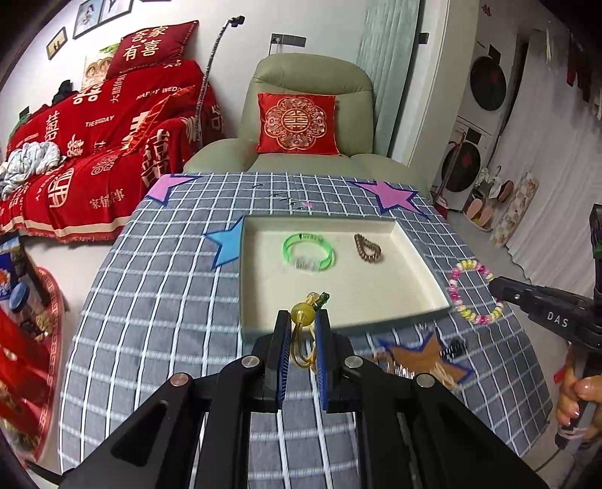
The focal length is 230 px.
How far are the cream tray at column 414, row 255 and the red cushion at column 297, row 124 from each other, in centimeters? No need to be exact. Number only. 93
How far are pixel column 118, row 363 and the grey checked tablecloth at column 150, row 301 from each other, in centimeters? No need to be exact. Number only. 10
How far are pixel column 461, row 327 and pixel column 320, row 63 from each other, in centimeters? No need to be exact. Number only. 147
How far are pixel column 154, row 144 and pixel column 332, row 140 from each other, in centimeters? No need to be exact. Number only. 85
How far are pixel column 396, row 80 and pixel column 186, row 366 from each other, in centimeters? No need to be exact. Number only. 157
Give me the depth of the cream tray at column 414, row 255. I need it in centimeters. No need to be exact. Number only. 38
